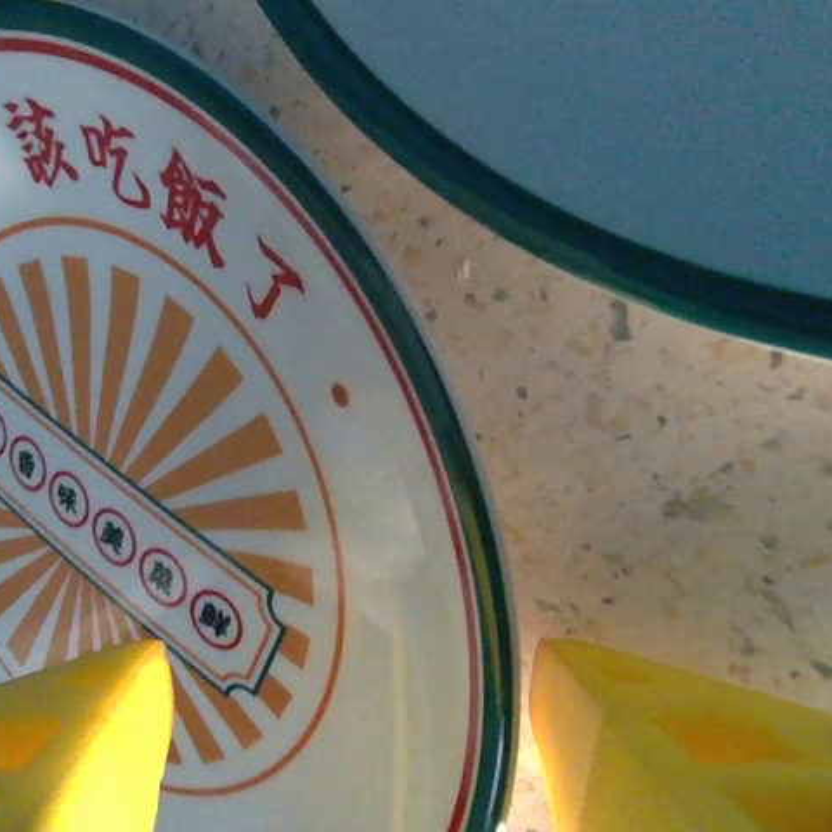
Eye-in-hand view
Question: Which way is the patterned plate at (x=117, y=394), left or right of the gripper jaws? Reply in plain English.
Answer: From what I can see, left.

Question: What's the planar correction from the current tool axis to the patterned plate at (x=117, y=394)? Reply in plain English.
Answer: Shift 4.0 cm left and 2.5 cm up.

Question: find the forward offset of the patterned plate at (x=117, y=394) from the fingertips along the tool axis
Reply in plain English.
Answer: Roughly 4.0 cm.

